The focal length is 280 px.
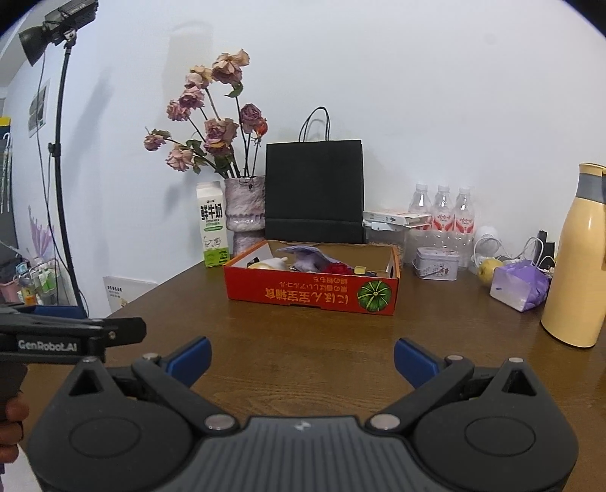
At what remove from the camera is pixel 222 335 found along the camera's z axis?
42.8 centimetres

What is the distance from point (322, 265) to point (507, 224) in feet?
1.898

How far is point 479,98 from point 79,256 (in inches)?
74.27

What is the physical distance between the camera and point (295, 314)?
494 mm

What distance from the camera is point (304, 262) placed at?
1.850 ft

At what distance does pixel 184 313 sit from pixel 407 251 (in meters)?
0.570

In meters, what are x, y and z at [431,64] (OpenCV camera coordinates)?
(0.359, -0.586, 0.567)

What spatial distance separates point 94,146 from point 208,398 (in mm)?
1309

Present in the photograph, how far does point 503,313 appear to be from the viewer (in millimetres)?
456

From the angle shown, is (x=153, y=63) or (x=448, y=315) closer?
(x=448, y=315)

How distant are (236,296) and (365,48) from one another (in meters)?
0.757

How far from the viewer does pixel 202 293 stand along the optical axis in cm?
58.7

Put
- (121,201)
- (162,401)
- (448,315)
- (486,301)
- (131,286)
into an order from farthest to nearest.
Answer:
(131,286)
(121,201)
(486,301)
(448,315)
(162,401)

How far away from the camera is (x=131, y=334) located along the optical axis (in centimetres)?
16.2

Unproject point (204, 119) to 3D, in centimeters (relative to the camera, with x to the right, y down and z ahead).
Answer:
(-33.2, -50.8, 79.2)

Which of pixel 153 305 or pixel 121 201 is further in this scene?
pixel 121 201

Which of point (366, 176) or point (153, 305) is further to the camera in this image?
point (366, 176)

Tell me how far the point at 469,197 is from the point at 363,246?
1.087 feet

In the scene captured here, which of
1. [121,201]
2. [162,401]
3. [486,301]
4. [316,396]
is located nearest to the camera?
[162,401]

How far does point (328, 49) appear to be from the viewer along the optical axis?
0.628 meters

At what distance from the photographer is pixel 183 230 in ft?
3.119

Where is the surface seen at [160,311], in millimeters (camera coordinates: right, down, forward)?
(-286, 77, 507)

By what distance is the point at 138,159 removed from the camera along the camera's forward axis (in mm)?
905
